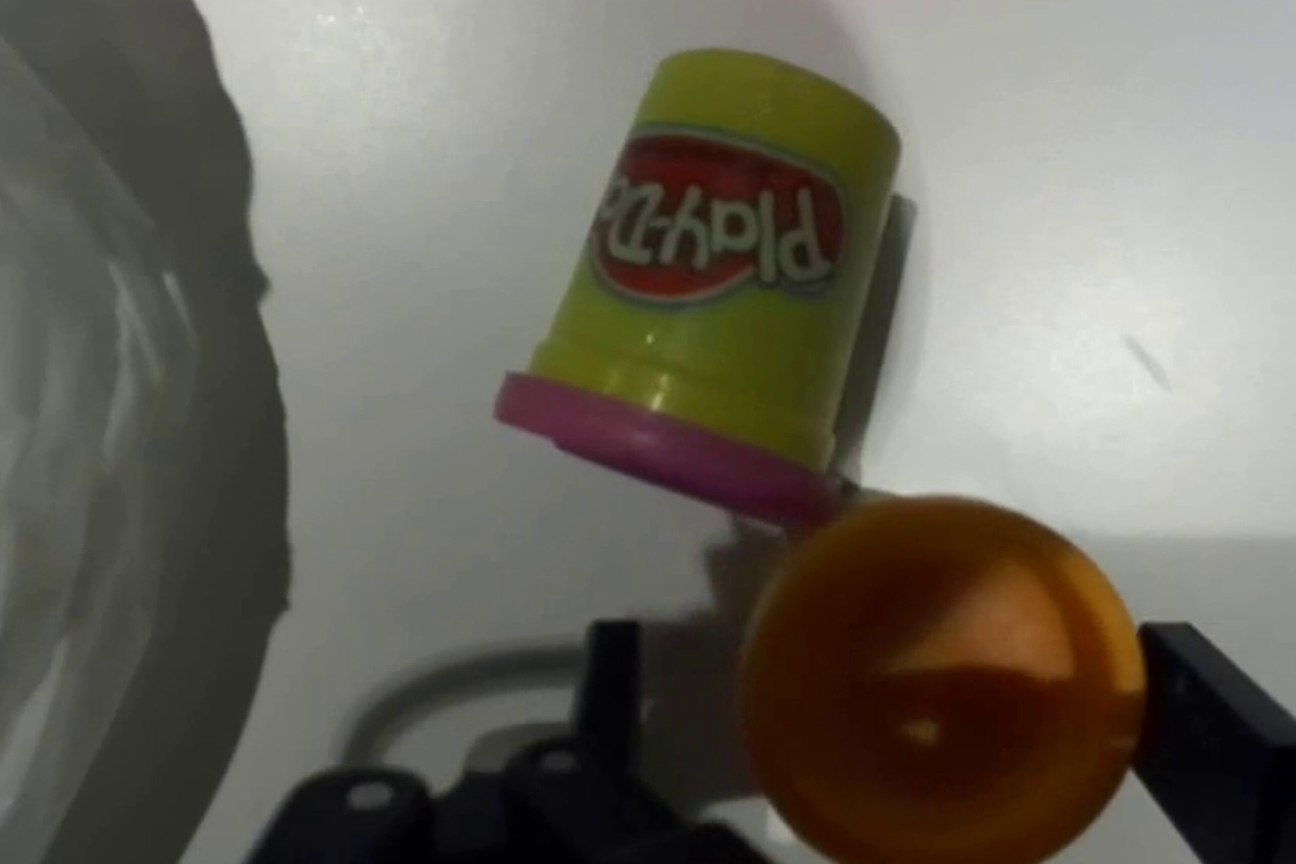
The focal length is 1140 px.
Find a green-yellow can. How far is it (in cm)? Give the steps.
Location: (684, 377)
Opposite edges: (655, 481), (806, 71)
Apparent size = sqrt((806 - 655)**2 + (481 - 71)**2) = 437 px
Physical size ~ 5.6 cm
Distance from the camera = focal length * physical size / apparent size = 1140 * 5.6 / 437 = 14.6 cm
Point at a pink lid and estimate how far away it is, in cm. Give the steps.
Location: (622, 436)
Opposite edges: (498, 393), (835, 511)
Apparent size = sqrt((835 - 498)**2 + (511 - 393)**2) = 357 px
Physical size ~ 4.8 cm
Distance from the camera = focal length * physical size / apparent size = 1140 * 4.8 / 357 = 15.3 cm
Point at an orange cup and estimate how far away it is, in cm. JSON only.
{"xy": [941, 673], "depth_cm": 15.3}
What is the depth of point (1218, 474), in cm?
19.6
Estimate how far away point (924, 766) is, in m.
0.152
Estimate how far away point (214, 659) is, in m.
0.204
